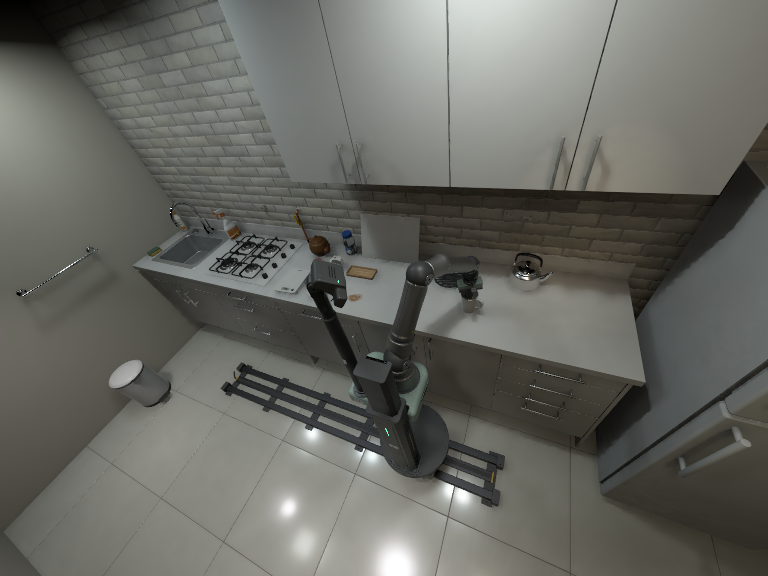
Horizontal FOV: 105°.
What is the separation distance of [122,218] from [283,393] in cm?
188.8

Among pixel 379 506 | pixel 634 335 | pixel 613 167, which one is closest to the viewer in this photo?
pixel 613 167

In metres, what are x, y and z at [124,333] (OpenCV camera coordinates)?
(-2.182, 0.383, 2.491)

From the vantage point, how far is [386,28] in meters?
0.900

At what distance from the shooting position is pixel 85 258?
218.8 centimetres

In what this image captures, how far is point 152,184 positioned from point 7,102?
2.713ft

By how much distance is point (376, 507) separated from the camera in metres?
1.767

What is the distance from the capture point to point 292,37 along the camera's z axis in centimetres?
101.9

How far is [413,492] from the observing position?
5.869 ft

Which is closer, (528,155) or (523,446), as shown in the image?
(528,155)

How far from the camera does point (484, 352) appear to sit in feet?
4.875

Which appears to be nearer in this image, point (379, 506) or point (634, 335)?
point (634, 335)

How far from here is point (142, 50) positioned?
1.671m

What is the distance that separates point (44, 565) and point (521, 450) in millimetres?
3059

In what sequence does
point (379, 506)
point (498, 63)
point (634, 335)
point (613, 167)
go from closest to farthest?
point (498, 63), point (613, 167), point (634, 335), point (379, 506)

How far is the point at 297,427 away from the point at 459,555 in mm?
1271

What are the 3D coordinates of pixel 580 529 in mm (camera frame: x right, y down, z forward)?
(1029, 1264, 1551)

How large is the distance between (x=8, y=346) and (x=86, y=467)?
1.055m

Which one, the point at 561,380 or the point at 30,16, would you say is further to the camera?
the point at 30,16

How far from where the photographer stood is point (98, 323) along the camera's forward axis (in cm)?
232.0

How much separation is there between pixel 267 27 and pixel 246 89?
0.678 metres

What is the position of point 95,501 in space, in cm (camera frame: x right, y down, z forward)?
(-201.1, 148.8, 206.6)

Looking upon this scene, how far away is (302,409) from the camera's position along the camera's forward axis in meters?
2.284
